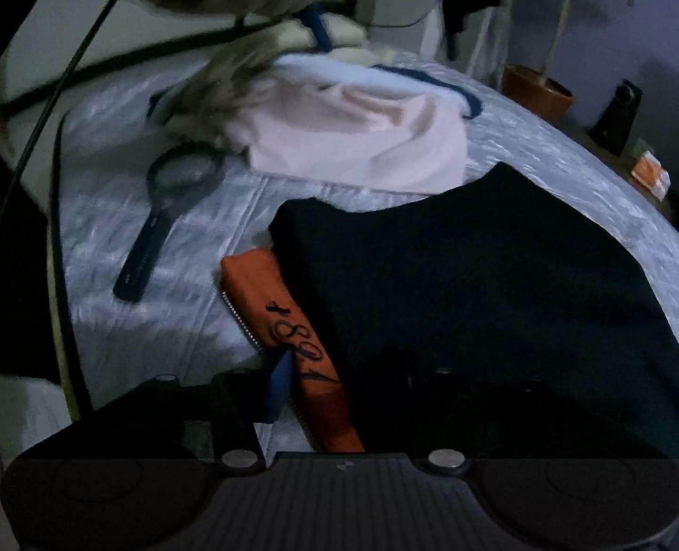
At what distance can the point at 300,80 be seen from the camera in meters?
0.297

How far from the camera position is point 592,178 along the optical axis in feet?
1.158

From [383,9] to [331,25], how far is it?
1.050m

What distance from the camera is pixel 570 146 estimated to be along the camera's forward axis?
402mm

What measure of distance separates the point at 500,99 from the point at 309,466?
59.2 cm

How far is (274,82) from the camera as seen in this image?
0.897ft

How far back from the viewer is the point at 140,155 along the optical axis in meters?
0.270

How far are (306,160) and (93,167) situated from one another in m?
0.206

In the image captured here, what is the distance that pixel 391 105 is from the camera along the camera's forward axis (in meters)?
0.304

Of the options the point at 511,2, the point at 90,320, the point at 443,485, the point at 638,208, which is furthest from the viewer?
the point at 511,2

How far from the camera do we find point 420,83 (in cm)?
34.0

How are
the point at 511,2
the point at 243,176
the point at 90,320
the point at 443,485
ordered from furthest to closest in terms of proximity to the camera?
the point at 511,2 → the point at 243,176 → the point at 90,320 → the point at 443,485

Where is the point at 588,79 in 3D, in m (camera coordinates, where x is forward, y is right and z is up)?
(0.897, 0.921, 0.732)

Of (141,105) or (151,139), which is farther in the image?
(141,105)

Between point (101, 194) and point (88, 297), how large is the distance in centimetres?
10.8

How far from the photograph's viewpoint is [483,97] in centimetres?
45.9

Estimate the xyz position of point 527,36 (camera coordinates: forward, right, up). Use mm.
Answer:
(1007, 748, 964)

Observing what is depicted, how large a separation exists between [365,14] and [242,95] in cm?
122.6

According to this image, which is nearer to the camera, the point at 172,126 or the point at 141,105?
the point at 172,126

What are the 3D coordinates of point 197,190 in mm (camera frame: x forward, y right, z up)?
(236, -104, 62)

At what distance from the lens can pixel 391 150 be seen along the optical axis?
11.29 inches

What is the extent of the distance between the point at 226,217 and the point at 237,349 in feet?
0.325

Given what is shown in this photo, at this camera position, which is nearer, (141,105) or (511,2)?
(141,105)
